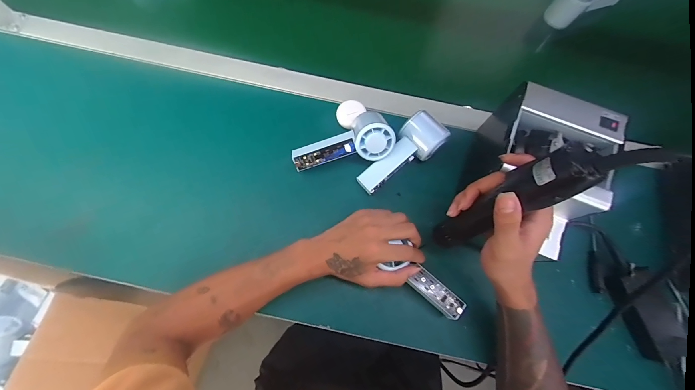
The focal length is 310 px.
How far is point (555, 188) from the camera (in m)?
0.281
